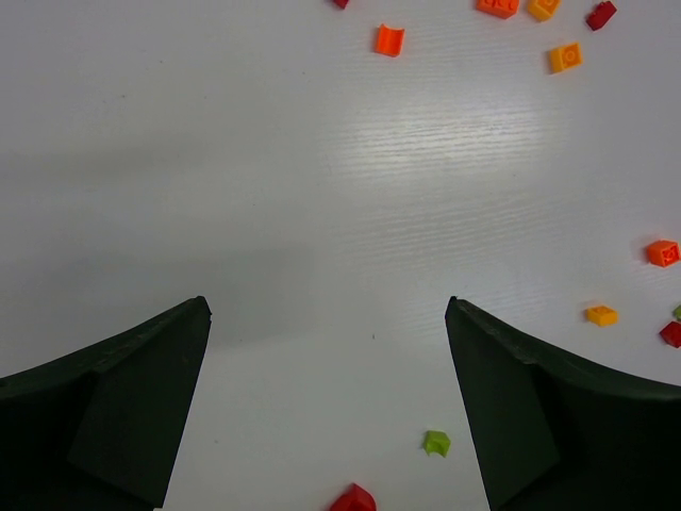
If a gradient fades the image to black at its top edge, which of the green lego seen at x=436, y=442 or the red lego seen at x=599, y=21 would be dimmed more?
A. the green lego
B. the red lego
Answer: B
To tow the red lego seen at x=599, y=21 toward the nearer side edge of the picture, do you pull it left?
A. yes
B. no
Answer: B
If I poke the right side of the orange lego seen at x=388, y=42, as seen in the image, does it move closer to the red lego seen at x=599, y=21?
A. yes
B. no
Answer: B
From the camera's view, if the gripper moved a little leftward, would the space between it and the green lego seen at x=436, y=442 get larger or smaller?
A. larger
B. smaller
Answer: A
